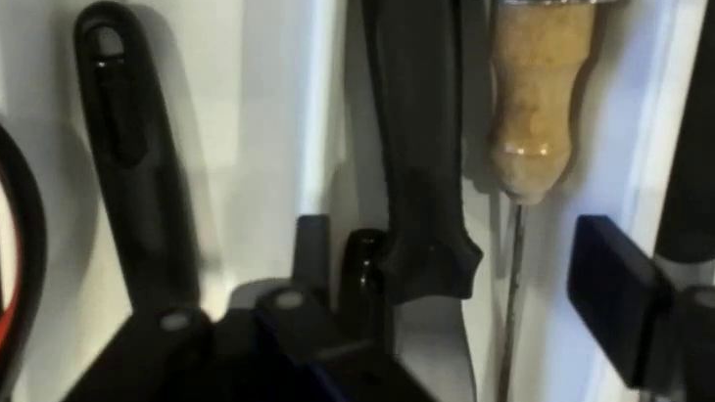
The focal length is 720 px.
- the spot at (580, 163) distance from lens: 0.231 meters
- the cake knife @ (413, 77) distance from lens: 0.213 meters
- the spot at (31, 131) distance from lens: 0.213 meters
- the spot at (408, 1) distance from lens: 0.209 meters
